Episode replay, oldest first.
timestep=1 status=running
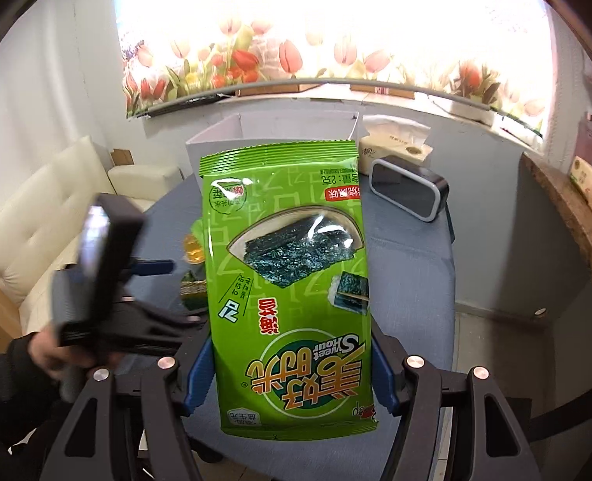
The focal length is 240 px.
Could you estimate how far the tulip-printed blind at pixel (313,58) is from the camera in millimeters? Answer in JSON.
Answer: {"estimate_mm": 480}
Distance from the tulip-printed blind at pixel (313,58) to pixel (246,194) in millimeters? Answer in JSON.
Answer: {"estimate_mm": 588}
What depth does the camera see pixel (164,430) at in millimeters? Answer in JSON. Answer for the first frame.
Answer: {"estimate_mm": 40}
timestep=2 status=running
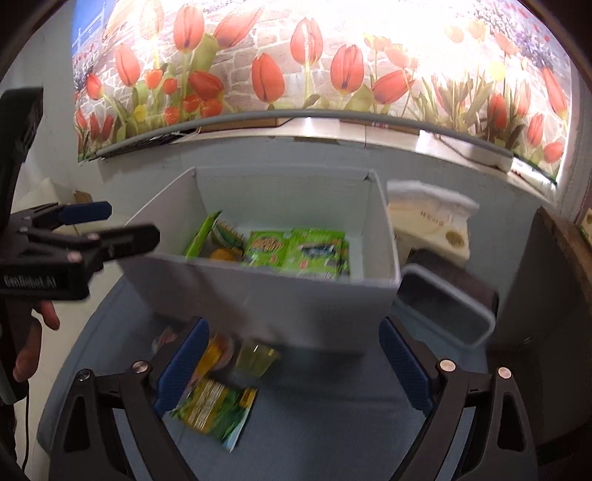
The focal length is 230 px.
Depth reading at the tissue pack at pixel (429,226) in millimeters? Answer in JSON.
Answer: {"estimate_mm": 255}
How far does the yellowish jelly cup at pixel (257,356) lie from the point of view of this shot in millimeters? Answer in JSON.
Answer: {"estimate_mm": 203}
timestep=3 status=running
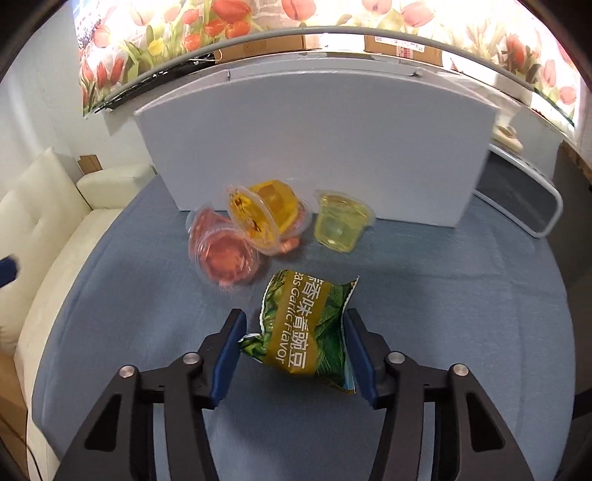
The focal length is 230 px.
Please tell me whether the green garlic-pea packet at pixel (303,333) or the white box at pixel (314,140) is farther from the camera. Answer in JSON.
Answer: {"estimate": "white box"}
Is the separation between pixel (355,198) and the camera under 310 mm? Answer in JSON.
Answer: {"estimate": true}
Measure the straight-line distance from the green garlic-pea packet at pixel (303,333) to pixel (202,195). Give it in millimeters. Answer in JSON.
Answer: {"estimate_mm": 164}
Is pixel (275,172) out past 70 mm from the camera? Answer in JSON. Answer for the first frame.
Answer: {"estimate": true}
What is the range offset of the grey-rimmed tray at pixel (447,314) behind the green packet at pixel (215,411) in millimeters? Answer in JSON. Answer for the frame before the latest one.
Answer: {"estimate_mm": 40}
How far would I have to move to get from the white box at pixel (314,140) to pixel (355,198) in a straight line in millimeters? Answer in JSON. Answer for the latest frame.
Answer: {"estimate_mm": 58}
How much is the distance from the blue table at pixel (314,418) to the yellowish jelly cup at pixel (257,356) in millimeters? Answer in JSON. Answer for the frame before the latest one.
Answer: {"estimate_mm": 84}
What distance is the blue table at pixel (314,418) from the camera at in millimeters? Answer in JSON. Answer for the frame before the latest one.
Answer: {"estimate_mm": 178}
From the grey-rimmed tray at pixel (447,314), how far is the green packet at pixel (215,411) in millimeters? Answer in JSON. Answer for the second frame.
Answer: {"estimate_mm": 266}
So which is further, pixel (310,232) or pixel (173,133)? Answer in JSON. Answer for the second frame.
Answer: {"estimate": "pixel (173,133)"}
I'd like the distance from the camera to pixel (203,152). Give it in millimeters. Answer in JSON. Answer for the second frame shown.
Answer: {"estimate_mm": 479}
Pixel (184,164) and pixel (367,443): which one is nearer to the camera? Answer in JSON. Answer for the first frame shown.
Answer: {"estimate": "pixel (367,443)"}
